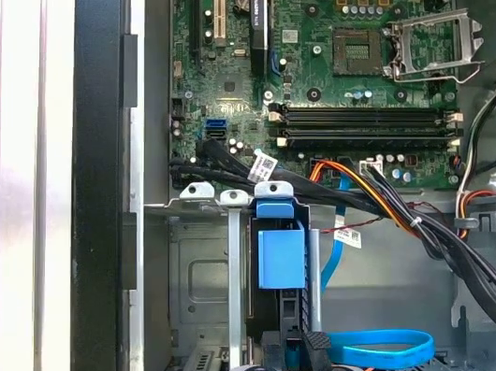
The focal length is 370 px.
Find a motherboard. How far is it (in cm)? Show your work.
Position in the image: (281, 64)
Edge pixels: (171, 83), (455, 83)
Apparent size = 455 - 171 = 284 px
Real size: about 24.2 cm
Distance from the camera = focal length * real size / apparent size = 370 * 24.2 / 284 = 31.5 cm
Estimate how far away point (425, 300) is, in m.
0.327
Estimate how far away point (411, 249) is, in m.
0.330
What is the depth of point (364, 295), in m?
0.326
